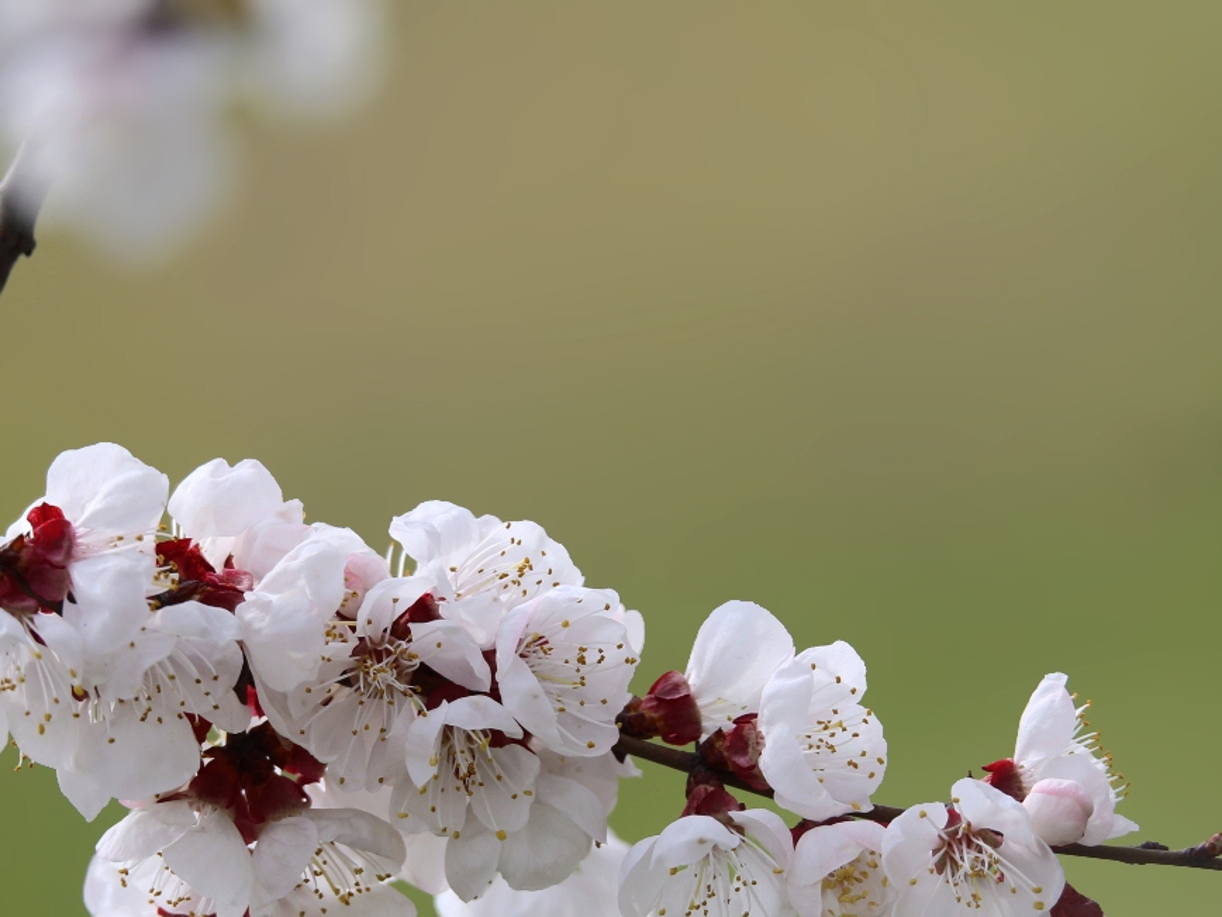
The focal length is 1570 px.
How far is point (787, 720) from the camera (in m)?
0.22
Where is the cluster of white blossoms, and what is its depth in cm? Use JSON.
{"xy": [435, 792], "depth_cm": 22.1}
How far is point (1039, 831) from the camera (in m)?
0.22
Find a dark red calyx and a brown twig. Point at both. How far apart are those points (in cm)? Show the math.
Dark red calyx: at (254, 778), depth ≈ 22.8 cm
Brown twig: at (890, 812), depth ≈ 23.7 cm
Gap in the image plane ≈ 9.4 cm
Depth gap = 23.7 - 22.8 = 0.9 cm
Distance = sqrt(gap in the image plane^2 + depth gap^2) = sqrt(9.4^2 + 0.9^2) = 9.4 cm
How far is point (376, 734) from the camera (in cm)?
22.0
